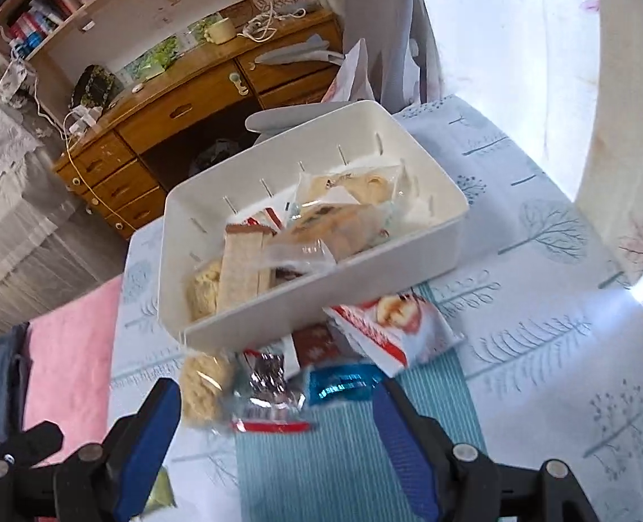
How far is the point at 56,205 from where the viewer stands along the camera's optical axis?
3.730 ft

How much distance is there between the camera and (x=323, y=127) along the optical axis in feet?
1.481

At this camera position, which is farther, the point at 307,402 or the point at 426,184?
the point at 426,184

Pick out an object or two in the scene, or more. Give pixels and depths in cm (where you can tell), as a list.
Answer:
- small green packet (160,493): 28.4 cm
- red-and-white packet (394,327): 25.4 cm
- blue packet (340,381): 30.1 cm
- white bin (332,305)

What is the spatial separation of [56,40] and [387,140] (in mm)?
1695

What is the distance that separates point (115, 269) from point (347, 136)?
55.17 inches

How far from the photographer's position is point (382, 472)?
0.255 m

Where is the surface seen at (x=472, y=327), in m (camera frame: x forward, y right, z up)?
(0.310, 0.149, -0.061)

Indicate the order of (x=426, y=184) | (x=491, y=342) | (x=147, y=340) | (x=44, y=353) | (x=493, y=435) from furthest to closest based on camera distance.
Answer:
(x=44, y=353)
(x=147, y=340)
(x=426, y=184)
(x=491, y=342)
(x=493, y=435)

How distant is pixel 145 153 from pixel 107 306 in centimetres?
74.5

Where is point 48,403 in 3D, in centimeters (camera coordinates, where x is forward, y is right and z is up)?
(59.6, -66.6, -34.1)

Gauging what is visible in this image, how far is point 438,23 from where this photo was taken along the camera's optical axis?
1.403 ft

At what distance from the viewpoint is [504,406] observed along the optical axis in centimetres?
25.6

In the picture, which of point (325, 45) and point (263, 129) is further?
point (325, 45)

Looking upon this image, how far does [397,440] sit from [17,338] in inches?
45.06

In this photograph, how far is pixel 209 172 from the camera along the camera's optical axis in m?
0.453

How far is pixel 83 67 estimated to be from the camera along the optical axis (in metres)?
1.183

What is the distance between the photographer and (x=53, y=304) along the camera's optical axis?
55.31 inches
